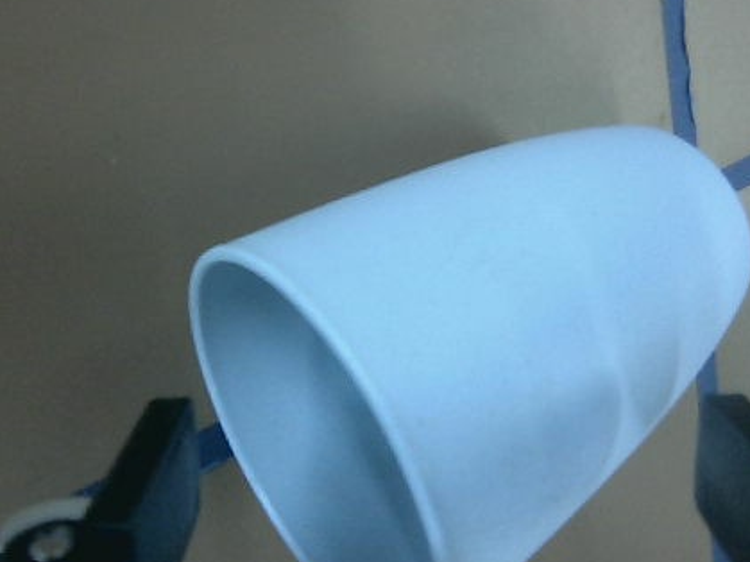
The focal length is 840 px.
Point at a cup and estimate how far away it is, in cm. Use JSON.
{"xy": [439, 351], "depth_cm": 12.5}
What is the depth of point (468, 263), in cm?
13.8
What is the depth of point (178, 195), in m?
0.17
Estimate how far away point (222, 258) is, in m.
0.14
